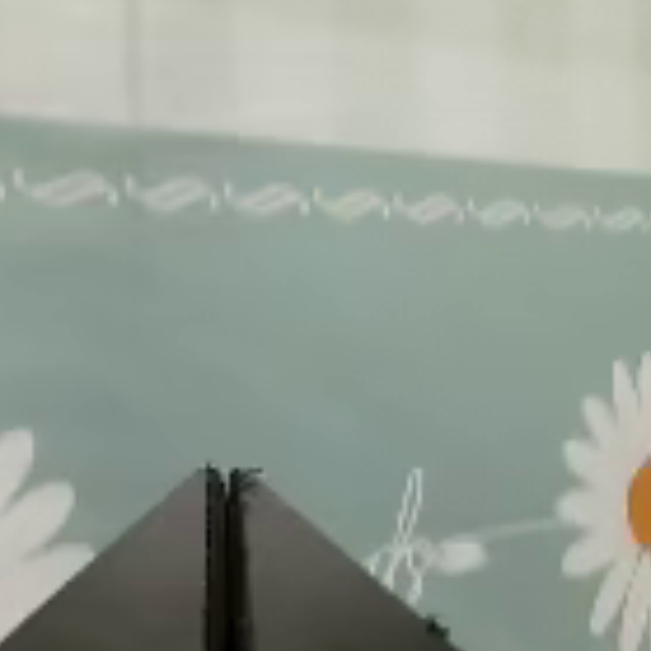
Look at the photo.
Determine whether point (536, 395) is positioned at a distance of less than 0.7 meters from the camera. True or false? true
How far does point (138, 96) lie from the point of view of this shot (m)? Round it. about 0.33 meters
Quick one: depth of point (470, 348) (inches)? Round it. about 16 inches
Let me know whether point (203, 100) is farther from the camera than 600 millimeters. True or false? false
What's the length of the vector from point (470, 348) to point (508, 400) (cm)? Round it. about 3 centimeters
